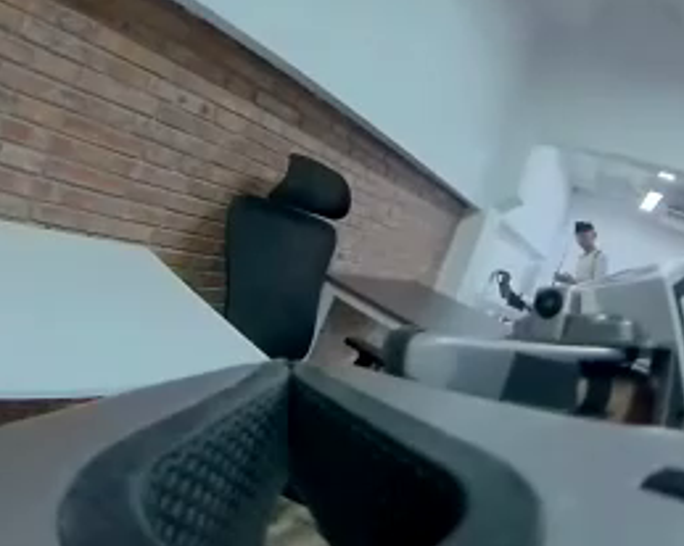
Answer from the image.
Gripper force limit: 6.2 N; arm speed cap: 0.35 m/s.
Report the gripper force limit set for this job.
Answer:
The gripper force limit is 6.2 N.
How far is the worktop at x=25, y=315 from where the picture was taken? Reply in plain English.
Answer:
53.5 cm.
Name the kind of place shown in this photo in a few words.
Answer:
An office or workshop room
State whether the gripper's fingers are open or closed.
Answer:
The gripper is closed, with its fingertips touching.
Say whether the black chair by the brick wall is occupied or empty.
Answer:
The black chair is empty.
